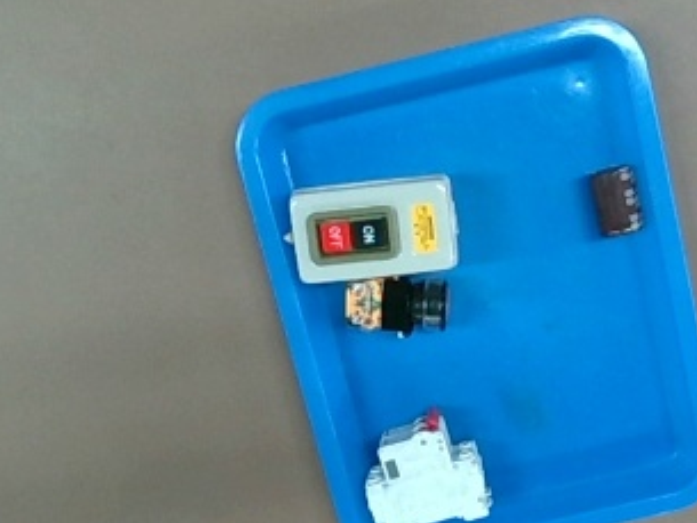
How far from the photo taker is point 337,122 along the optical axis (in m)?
0.59

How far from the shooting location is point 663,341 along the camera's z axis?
1.911 feet

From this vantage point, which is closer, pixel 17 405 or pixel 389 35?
pixel 389 35

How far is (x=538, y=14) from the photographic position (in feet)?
1.86

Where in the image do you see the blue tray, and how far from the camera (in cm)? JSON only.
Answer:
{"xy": [638, 403], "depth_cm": 59.7}

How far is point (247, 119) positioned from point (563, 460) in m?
0.32

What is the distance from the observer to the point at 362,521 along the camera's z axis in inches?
23.59

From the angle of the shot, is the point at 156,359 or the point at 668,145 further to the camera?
the point at 156,359

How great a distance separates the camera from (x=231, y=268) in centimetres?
61.9

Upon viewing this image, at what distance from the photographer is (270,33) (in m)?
0.59

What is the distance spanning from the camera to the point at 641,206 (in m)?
0.56

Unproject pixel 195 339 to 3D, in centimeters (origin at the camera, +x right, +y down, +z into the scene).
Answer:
(-10.4, 5.4, 63.0)

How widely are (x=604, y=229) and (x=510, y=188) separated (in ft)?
0.22

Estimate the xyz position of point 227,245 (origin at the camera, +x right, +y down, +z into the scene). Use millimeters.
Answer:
(-80, -10, 617)

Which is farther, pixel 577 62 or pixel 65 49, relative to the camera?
pixel 65 49

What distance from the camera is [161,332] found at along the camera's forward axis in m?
0.63

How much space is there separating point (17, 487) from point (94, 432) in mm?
73

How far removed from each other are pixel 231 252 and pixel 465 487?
22.4cm
